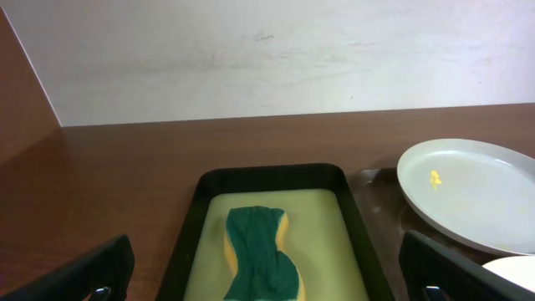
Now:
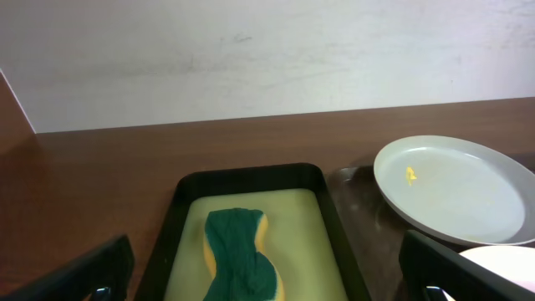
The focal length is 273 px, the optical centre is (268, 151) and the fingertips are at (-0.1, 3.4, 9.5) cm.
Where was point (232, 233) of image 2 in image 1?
[253, 231]
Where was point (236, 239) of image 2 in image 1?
[258, 237]
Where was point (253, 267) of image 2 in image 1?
[275, 266]
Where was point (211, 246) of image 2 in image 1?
[233, 243]
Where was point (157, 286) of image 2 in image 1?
[179, 280]
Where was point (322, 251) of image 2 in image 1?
[343, 252]
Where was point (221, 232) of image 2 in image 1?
[242, 230]
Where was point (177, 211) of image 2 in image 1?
[198, 207]
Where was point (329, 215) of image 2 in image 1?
[351, 216]
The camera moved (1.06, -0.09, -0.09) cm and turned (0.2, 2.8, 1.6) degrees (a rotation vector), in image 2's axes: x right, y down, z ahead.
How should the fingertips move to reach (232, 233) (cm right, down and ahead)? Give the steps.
In image 1: (253, 231)
Lens distortion: small
Corrected for the turn = (253, 231) rotated by (-0.2, -2.8, -1.6) degrees = (242, 233)
Disparity in x = 242 − 232 = 10 px
Pixels from centre = 242 − 268 = -26 px
Depth = (focal length × move right − pixels from centre × move ahead) / disparity = (273 × 1.06 − (-26) × (-0.09)) / 10 = (289.38 − 2.34) / 10 = 287.04 / 10 = 28.7 cm
Right of the camera = (x − centre x) × depth / focal length = (232 − 268) × 28.7 / 273 = -3.8 cm
Down from the camera = (y − centre y) × depth / focal length = (233 − 151) × 28.7 / 273 = 8.6 cm
Offset = (right, down, depth) − fingertips = (-3.8, 8.6, 28.7) − (-0.1, 3.4, 9.5) = (-3.7, 5.2, 19.2) cm
Between the fingers? no
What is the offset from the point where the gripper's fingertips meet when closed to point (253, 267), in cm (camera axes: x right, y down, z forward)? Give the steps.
In image 1: (275, 266)
Lens distortion: small
Corrected for the turn = (275, 266) rotated by (-0.2, -2.8, -1.6) degrees = (265, 267)
Disparity in x = 265 − 253 = 12 px
Pixels from centre = 265 − 268 = -3 px
Depth = (focal length × move right − pixels from centre × move ahead) / disparity = (273 × 1.06 − (-3) × (-0.09)) / 12 = (289.38 − 0.27) / 12 = 289.11 / 12 = 24.1 cm
Right of the camera ≈ -1.3 cm
Down from the camera ≈ 10.4 cm
Offset = (right, down, depth) − fingertips = (-1.3, 10.4, 24.1) − (-0.1, 3.4, 9.5) = (-1.2, 7.0, 14.6) cm
Between the fingers? no
